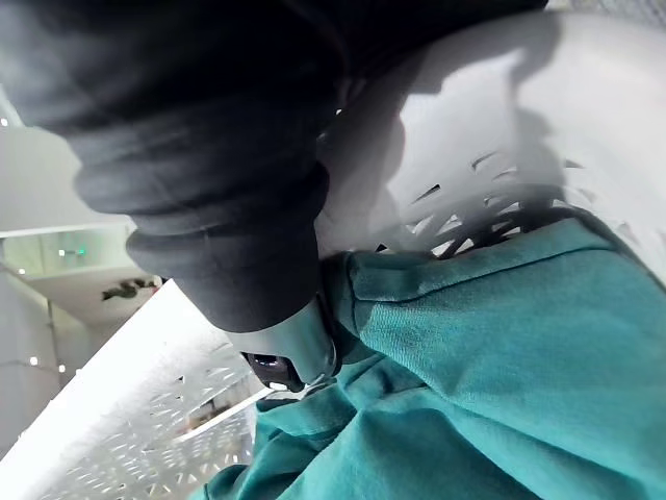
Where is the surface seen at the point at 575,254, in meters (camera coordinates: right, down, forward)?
(0.064, -0.002, 0.079)

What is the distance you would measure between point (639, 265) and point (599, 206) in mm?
19

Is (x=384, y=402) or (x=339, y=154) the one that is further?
(x=384, y=402)

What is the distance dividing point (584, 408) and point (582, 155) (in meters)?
0.06

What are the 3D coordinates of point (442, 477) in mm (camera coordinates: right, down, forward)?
(31, 56, 82)

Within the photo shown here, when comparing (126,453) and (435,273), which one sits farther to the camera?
(126,453)

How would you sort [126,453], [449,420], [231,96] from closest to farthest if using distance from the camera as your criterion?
1. [231,96]
2. [449,420]
3. [126,453]

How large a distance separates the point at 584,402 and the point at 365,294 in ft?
0.18

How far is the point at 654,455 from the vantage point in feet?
0.21

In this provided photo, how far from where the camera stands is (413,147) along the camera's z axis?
0.06 m

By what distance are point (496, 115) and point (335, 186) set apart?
34 mm

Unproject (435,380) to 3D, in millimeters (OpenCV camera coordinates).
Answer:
(28, 30, 79)

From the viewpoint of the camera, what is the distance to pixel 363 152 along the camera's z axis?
0.209 feet

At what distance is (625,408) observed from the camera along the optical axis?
68mm

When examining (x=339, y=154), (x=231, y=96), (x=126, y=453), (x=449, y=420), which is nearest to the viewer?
(x=231, y=96)

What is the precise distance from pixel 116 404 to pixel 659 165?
13.8 centimetres

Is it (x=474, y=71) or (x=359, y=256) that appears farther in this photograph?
(x=359, y=256)

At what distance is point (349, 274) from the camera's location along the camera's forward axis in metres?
0.08

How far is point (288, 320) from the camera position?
2.66 inches

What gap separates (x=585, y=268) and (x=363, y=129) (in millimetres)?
66

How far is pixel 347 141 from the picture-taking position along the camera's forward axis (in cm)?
6.2

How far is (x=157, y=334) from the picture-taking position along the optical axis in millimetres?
76

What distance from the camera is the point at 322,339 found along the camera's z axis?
81 millimetres
